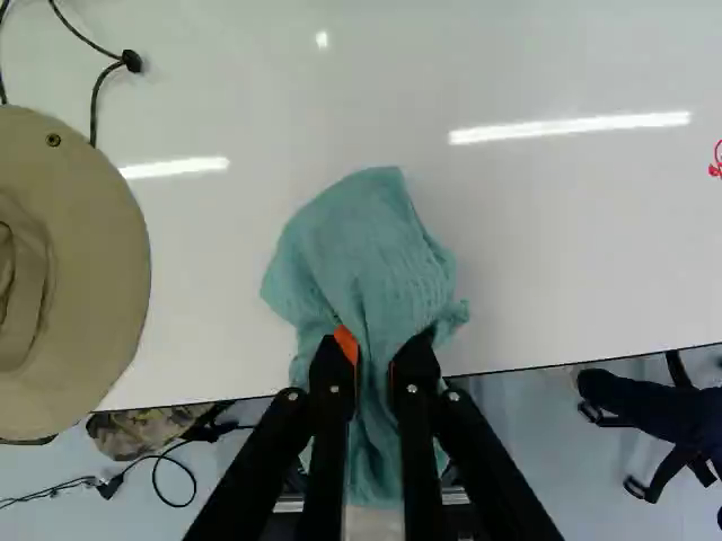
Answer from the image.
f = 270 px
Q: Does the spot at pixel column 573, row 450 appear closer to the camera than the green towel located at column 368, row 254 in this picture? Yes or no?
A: no
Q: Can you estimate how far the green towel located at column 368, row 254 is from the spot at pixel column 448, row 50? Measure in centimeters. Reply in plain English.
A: Roughly 22.3 cm in a straight line.
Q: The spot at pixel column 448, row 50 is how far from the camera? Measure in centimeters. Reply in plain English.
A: Roughly 23.8 cm.
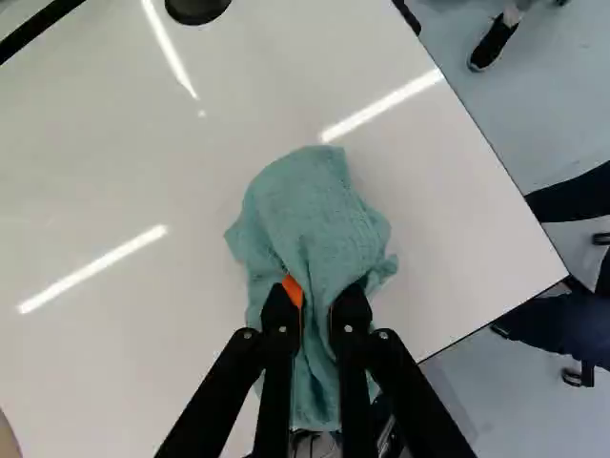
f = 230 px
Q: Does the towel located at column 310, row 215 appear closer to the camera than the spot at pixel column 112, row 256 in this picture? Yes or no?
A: yes
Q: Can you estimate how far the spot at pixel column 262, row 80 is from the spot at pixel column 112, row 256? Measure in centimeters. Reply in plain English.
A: Roughly 27.3 cm in a straight line.
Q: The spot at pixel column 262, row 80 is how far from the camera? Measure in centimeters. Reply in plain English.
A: Roughly 26.6 cm.
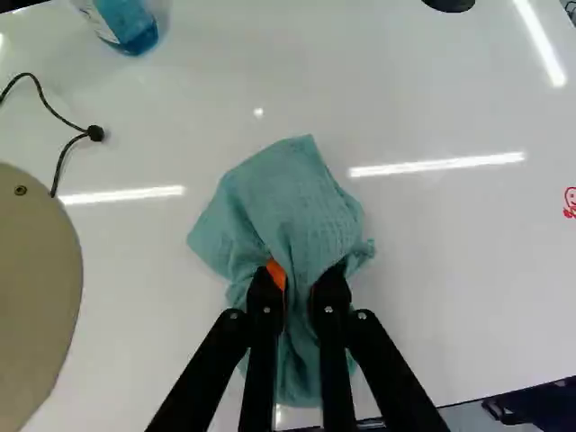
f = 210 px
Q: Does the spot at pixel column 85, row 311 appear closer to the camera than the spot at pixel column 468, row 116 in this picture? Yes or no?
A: yes
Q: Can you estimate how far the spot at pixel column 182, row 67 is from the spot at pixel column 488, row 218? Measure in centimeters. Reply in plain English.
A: Roughly 40.9 cm in a straight line.
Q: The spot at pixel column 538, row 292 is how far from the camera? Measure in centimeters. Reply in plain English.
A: Roughly 21.2 cm.
